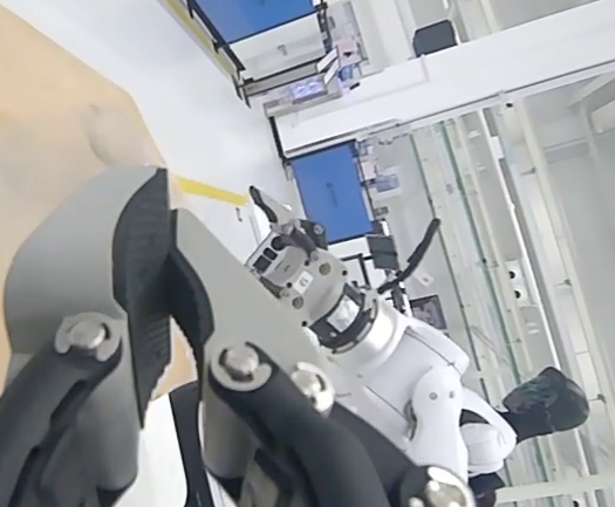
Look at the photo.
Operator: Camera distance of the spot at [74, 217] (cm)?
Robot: 10.3 centimeters
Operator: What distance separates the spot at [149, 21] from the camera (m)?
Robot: 3.443 meters
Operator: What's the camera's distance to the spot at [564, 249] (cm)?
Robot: 688.1 centimeters
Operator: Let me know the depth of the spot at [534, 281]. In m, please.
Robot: 7.174 meters
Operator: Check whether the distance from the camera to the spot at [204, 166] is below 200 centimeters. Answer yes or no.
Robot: no
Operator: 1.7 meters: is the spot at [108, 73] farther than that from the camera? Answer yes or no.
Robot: yes
